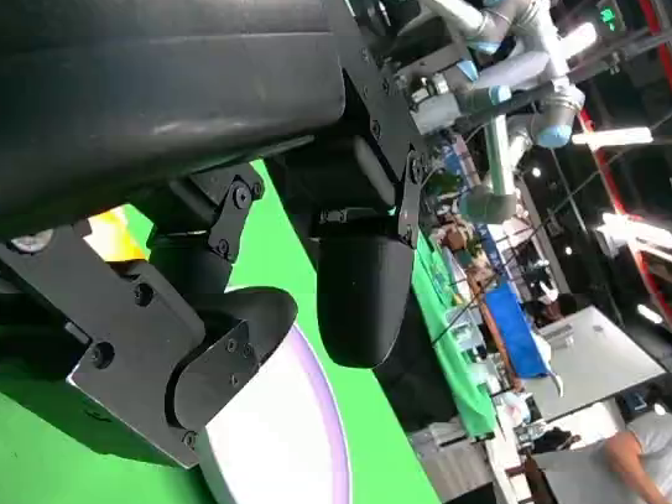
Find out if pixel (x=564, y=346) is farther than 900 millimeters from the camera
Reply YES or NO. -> YES.
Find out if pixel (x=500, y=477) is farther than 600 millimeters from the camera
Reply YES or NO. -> YES.
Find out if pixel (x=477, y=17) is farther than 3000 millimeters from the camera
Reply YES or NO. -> NO.
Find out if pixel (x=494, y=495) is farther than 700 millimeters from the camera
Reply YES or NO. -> YES.
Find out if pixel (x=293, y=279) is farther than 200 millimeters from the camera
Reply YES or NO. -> YES.
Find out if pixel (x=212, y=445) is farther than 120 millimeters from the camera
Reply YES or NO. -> YES.
